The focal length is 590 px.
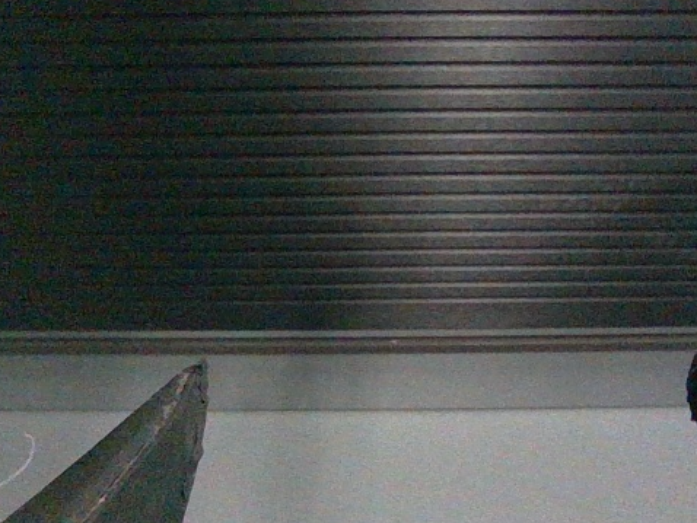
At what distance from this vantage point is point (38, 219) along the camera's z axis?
2.177ft

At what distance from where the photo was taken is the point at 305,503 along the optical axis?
678 millimetres

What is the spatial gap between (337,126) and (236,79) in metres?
0.107

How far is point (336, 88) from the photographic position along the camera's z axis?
569mm

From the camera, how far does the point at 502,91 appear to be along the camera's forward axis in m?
0.560

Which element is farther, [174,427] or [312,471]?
[312,471]

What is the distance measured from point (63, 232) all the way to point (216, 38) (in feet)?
0.936

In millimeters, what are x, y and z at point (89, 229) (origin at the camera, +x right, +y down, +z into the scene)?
(-285, -36, 665)

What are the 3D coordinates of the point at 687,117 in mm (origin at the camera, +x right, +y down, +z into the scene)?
(339, -144, 557)

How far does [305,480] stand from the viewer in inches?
27.22

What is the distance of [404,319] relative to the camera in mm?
694

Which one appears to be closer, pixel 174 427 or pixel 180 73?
pixel 174 427

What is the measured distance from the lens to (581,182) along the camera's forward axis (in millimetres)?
599

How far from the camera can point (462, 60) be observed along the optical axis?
21.56 inches

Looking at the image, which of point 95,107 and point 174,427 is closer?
point 174,427

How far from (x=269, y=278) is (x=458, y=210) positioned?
22.9 cm

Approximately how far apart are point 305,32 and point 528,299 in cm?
38.2

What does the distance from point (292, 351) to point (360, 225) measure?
0.642ft

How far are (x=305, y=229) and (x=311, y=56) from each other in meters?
0.185

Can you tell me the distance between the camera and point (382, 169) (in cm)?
60.7

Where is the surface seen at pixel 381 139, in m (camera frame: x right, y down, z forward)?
(0.034, -0.125, 0.591)
